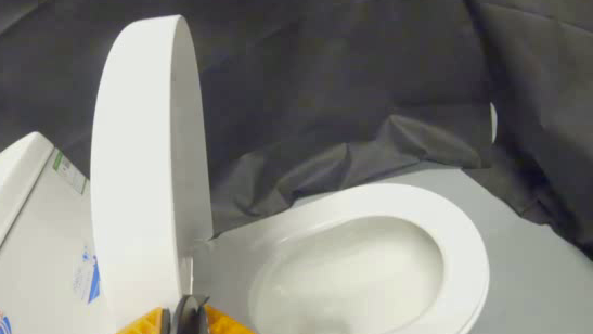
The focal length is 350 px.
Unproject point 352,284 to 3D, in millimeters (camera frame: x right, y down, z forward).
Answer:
(110, 228, 574)

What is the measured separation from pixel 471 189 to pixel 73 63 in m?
1.166

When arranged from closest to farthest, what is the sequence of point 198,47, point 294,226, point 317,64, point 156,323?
point 156,323, point 294,226, point 198,47, point 317,64

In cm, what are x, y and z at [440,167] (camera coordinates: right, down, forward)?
(49.6, 0.0, 110.8)

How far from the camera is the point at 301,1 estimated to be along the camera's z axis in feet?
2.839

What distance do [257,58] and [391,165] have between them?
23.57 inches

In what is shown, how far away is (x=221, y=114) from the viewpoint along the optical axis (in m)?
0.982

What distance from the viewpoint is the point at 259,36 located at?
0.879 metres

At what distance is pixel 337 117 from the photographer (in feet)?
3.774

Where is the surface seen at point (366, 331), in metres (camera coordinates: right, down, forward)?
(0.144, 0.314, 0.535)

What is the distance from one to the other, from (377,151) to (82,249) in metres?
1.028

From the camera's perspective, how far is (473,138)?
1.052 m

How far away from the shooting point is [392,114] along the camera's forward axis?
1.171m

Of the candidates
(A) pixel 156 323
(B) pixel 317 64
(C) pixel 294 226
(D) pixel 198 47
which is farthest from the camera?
(B) pixel 317 64

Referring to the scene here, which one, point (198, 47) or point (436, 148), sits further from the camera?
point (436, 148)

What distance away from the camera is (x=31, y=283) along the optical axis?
256 mm

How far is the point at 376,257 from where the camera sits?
1.803 feet

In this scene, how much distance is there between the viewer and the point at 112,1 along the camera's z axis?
0.635m

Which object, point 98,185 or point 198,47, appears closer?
point 98,185

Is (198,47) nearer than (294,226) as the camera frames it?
No

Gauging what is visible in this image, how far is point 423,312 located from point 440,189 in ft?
2.411

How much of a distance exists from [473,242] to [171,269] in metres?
0.414

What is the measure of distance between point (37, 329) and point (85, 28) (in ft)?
2.420
